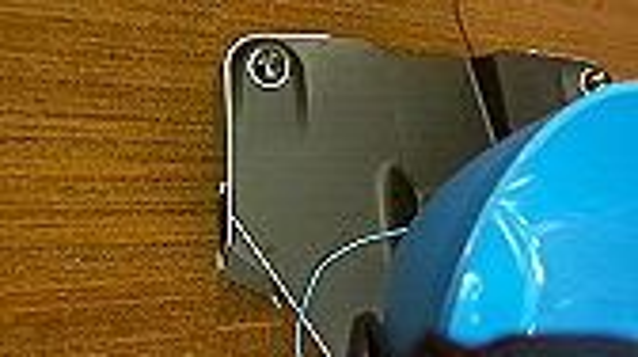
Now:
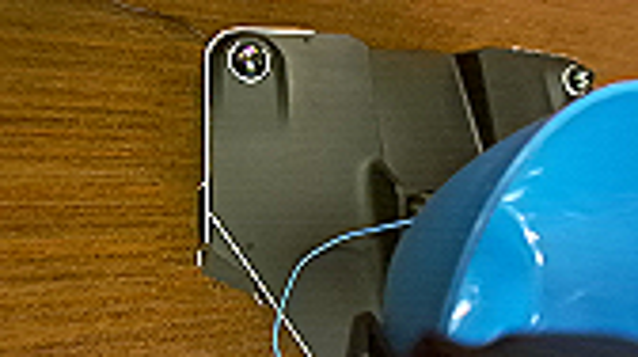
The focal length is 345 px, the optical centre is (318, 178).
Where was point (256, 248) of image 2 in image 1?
[278, 252]
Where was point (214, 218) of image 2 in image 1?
[237, 222]
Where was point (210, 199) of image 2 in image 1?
[233, 204]
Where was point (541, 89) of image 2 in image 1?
[557, 92]
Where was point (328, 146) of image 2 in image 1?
[347, 151]
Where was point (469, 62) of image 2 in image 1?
[484, 66]
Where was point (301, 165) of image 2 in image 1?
[321, 170]
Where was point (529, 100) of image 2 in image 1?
[545, 103]
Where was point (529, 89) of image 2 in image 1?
[545, 92]
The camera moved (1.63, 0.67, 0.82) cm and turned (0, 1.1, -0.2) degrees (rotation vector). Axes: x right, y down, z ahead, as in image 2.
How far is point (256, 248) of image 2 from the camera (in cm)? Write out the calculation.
Same point in image 1: (278, 252)
Lens distortion: small
Without the rotation = (278, 252) rotated by (0, -1.1, 0.2) degrees = (271, 252)
Shift in x = 271 - 256 = 15 px
Pixels from centre = 271 - 318 = -47 px
Depth = (focal length × move right - pixels from centre × move ahead) / shift = (345 × 1.63 - (-47) × 0.82) / 15 = (562.35 - (-38.54)) / 15 = 600.89 / 15 = 40.1 cm
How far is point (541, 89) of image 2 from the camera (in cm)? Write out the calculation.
Same point in image 1: (557, 92)
Lens distortion: small
Without the rotation = (557, 92) rotated by (0, -1.1, 0.2) degrees = (548, 94)
Shift in x = 548 - 541 = 7 px, too small to triangulate
Depth ≈ 58.0 cm
